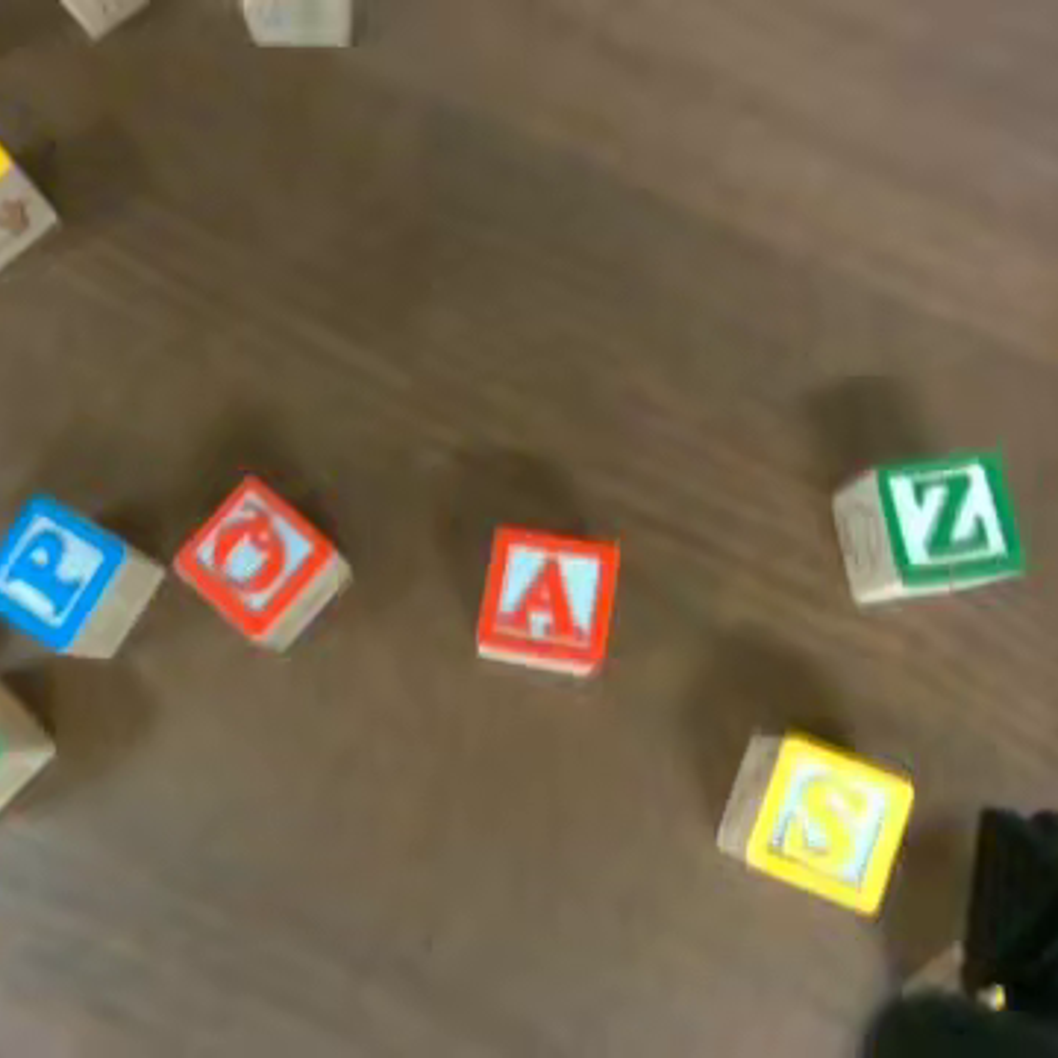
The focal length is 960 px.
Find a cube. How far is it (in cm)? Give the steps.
Location: (548, 598)
Endpoints: (482, 588), (612, 612)
Size in the image = √((612 - 482)² + (612 - 588)²) = 132 px
Real size ≈ 3.1 cm
Depth = focal length × real size / size in the image = 960 × 3.1 / 132 = 22.5 cm
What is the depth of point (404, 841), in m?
0.249
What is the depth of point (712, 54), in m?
0.290
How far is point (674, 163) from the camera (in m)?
0.283
